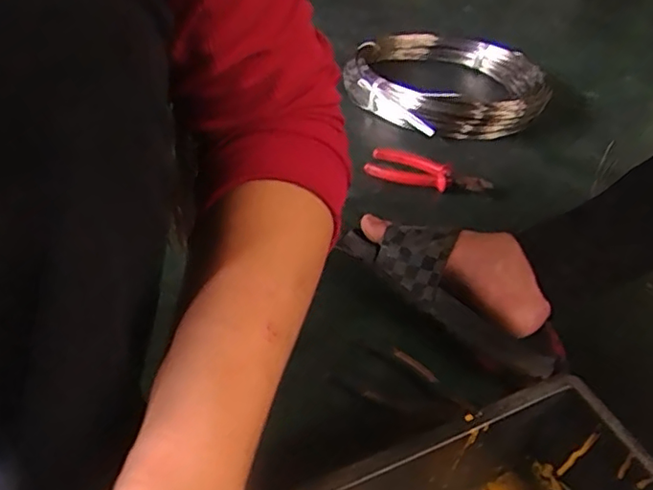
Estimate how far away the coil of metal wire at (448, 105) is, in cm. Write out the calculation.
Edge pixels: (342, 72), (548, 101)
Actual span ≈ 40.3 cm
Span in the image = √((548 − 342)² + (101 − 72)²) = 208 px
Focal length ≈ 590 px
Depth = focal length × actual span ÷ span in the image = 590 × 40.3 ÷ 208 = 114.3 cm
